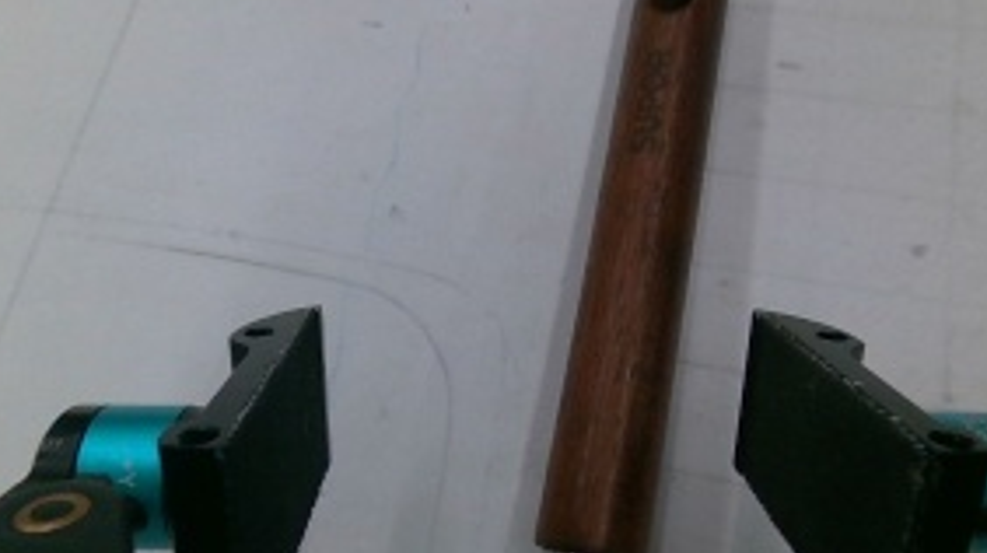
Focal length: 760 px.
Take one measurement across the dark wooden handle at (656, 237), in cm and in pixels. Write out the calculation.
Physical size ≈ 1.7 cm
Edge pixels: (596, 226), (692, 244)
Apparent size = √((692 - 596)² + (244 - 226)²) = 98 px
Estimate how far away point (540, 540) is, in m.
0.115
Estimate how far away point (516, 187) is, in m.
0.152
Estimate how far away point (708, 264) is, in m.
0.142
